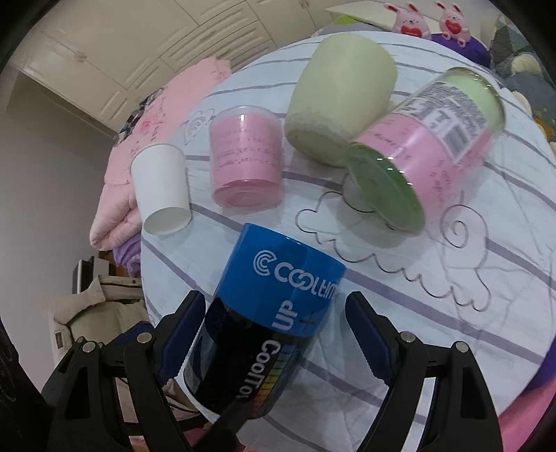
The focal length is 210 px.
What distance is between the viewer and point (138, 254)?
3.100 feet

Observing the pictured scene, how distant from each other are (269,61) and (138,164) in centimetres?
25.5

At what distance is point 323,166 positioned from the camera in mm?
167

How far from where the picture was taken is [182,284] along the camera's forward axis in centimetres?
19.8

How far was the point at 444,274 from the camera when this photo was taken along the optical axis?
0.343ft

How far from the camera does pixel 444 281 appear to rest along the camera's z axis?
0.103 metres

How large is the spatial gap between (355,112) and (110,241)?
116.2cm

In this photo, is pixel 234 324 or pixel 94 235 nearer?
pixel 234 324

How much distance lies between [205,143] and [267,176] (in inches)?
6.24

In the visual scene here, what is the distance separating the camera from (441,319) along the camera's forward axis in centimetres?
9.7

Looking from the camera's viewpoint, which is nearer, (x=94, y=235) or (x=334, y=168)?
(x=334, y=168)

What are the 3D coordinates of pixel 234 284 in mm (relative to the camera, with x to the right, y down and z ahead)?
(-19, 22, 99)

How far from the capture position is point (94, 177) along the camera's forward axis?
2.030 meters

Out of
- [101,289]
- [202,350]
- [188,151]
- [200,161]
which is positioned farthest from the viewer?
[101,289]

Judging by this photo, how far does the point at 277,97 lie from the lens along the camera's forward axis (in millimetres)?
218

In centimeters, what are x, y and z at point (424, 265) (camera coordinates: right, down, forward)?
(9.7, 1.7, 11.3)

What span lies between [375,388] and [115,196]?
102.0 centimetres

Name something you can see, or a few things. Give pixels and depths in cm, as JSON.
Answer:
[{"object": "round cloth-covered table", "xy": [417, 313], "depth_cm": 10.7}]
